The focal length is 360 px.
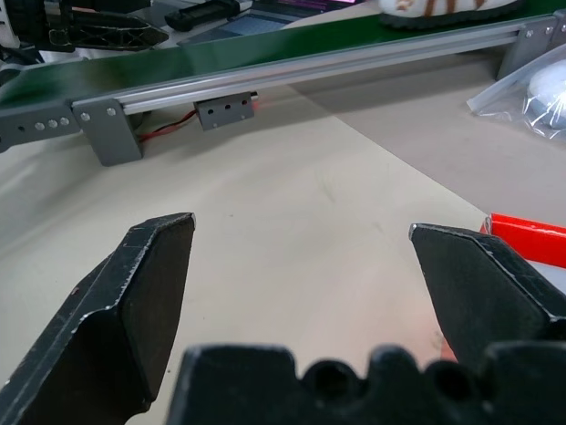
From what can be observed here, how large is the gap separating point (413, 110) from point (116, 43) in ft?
1.078

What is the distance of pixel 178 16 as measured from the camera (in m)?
0.820

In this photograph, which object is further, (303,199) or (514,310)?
(303,199)

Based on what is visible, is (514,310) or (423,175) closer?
(514,310)

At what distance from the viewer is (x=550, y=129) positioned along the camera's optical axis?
1.111 ft

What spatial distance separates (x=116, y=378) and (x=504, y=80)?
0.452m

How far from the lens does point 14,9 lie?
12.69 inches

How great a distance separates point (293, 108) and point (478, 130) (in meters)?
0.196

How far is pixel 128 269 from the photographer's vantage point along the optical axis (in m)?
0.064

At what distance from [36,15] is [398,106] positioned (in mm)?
376

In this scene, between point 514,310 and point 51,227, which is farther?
point 51,227

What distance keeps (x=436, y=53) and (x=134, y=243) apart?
39.7 cm

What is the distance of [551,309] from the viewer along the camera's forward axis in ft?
0.195

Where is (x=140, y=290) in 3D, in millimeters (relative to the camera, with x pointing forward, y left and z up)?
(64, 25, -14)

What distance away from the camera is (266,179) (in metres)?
0.333

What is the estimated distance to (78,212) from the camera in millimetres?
319

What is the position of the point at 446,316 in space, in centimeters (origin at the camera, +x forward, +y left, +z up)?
(8.8, -4.0, -2.6)

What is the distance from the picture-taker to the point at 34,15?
0.330 m

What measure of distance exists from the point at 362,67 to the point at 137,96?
218 millimetres

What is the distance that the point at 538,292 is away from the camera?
63mm

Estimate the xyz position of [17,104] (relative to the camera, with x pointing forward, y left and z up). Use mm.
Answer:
(308, 231, 94)
